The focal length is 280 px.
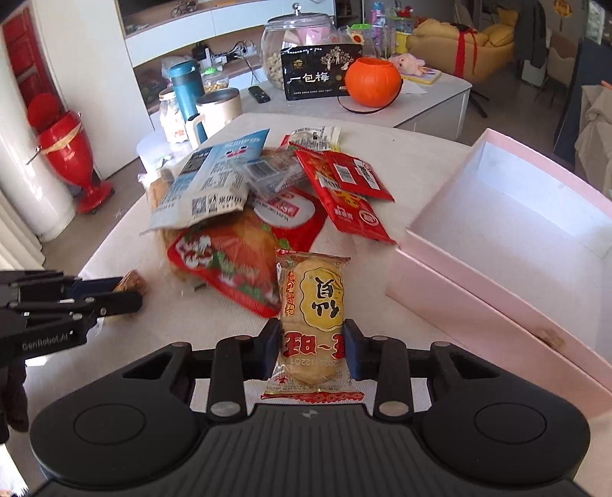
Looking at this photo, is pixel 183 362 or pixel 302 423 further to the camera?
pixel 183 362

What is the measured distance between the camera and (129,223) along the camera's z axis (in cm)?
28.2

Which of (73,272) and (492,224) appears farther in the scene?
(73,272)

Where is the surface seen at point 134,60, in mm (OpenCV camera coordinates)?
(-1008, -1132, 1104)

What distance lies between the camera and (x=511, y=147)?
220mm

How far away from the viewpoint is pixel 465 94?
85.3cm

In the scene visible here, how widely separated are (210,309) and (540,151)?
6.660 ft

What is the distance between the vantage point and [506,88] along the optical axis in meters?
2.066

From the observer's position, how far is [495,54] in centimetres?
113.2

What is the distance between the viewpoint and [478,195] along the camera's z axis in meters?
0.258

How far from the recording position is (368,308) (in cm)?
19.5

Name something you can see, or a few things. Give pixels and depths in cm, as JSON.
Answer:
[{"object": "rice cracker packet", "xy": [312, 317], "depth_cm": 12.9}, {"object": "pink box", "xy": [497, 245], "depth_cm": 21.8}, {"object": "big red pouch", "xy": [233, 260], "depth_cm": 20.7}, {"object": "bench", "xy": [230, 317], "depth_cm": 19.9}]

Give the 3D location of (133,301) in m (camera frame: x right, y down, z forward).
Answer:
(-0.144, 0.036, 0.199)

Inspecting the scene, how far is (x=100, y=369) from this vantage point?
0.172m

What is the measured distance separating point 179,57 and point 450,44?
1.736m

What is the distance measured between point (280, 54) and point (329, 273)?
852 millimetres

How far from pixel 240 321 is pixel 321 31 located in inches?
33.96

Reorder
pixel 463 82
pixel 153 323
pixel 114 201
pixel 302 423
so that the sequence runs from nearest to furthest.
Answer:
pixel 302 423 < pixel 153 323 < pixel 463 82 < pixel 114 201
